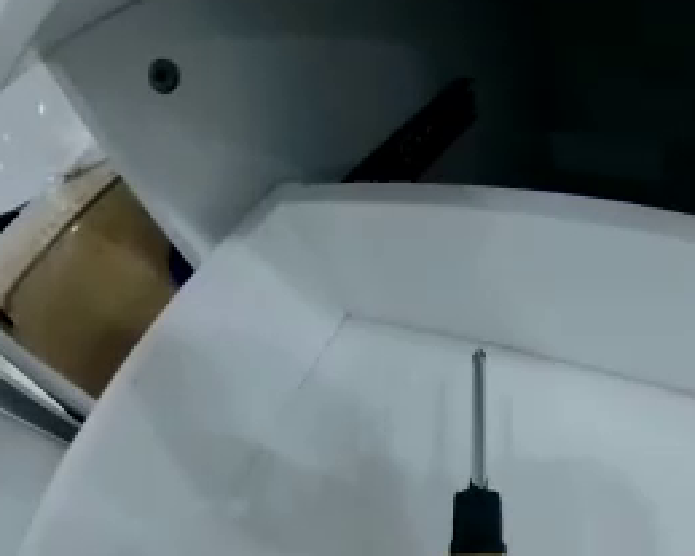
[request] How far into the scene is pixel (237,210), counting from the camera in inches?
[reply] 8
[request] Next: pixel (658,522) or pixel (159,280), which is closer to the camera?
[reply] pixel (658,522)
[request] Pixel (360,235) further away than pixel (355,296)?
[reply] Nope
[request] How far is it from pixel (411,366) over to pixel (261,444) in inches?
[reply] 3
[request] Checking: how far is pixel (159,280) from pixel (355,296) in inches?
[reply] 6
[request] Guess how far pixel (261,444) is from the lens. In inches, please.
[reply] 8
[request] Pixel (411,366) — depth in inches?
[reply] 8
